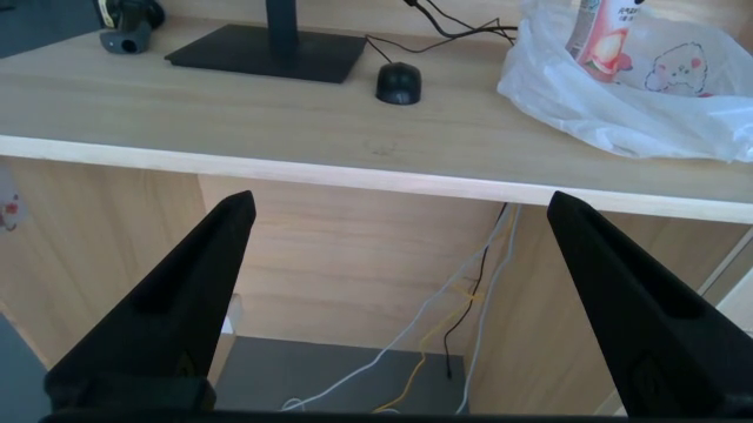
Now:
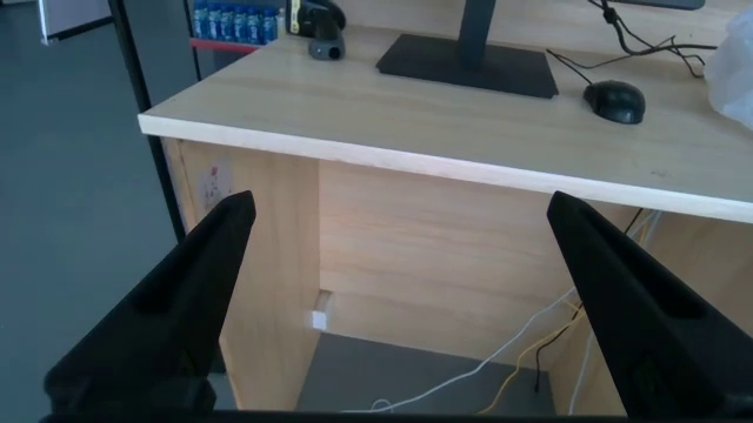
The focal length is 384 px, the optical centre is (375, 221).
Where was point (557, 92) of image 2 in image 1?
[348, 77]
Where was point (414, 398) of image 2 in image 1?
[326, 394]
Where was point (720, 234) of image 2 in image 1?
hidden
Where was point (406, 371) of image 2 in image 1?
[320, 367]
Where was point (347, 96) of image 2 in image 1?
[100, 90]
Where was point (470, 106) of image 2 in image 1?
[236, 94]
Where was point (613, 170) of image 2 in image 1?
[324, 151]
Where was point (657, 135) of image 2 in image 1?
[418, 114]
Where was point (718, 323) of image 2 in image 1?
on the gripper
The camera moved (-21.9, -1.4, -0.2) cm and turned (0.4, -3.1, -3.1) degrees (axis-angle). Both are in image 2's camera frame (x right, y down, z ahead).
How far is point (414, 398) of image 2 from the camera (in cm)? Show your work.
Match in image 1: (326, 394)
Lens distortion: small
Without the rotation = (326, 394) rotated by (-0.4, 3.1, 3.1) degrees = (338, 394)
Disparity in x = 338 − 414 = -76 px
Pixels from centre = 338 − 375 = -37 px
Depth = (focal length × move right − pixels from centre × move ahead) ÷ disparity = (384 × (-21.9) − (-37) × (-0.2)) ÷ (-76) = (-8409.6 − 7.4) ÷ (-76) = -8417 ÷ (-76) = 110.8 cm
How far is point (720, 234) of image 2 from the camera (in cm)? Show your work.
Match in image 1: hidden, so can't triangulate
Depth ≈ 62.9 cm
